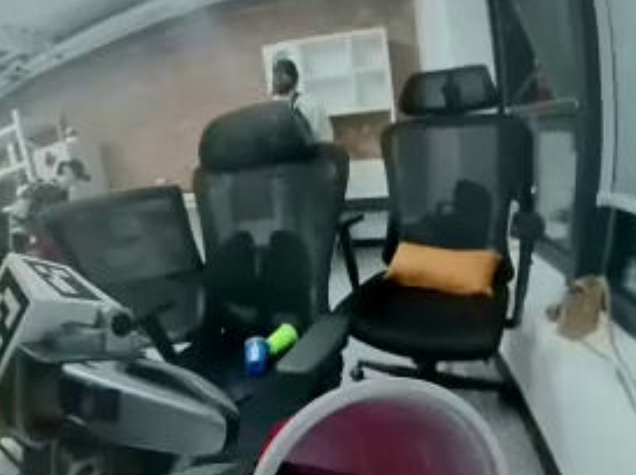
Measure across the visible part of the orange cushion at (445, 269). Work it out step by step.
True span ≈ 34.7 cm
Edge pixels: (390, 265), (494, 274)
Span in pixels = sqrt((494 - 390)^2 + (274 - 265)^2) = 104 px
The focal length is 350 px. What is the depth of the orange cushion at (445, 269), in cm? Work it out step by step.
Depth = focal length * true span / span in pixels = 350 * 34.7 / 104 = 116.8 cm
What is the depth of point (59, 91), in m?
3.197
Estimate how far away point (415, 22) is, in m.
2.284
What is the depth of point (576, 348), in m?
0.865
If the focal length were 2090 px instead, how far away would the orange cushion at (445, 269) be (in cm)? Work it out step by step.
Depth = focal length * true span / span in pixels = 2090 * 34.7 / 104 = 697.3 cm
